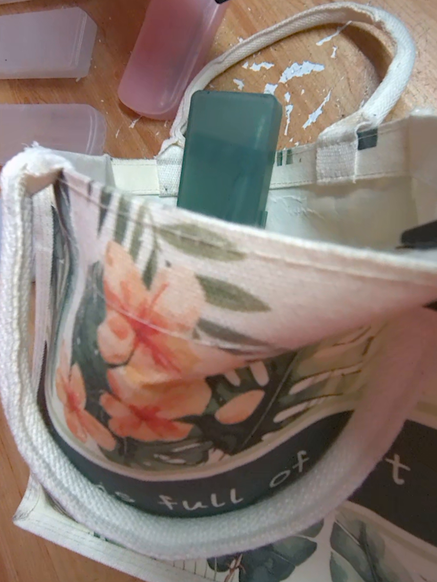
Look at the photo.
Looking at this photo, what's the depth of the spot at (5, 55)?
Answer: 43.1 centimetres.
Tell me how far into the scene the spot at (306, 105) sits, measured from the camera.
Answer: 31.7 centimetres.
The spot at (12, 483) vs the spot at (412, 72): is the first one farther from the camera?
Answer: Yes.
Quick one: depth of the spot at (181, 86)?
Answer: 35.8 centimetres.
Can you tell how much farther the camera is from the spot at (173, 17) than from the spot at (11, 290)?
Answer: 21.9 centimetres.
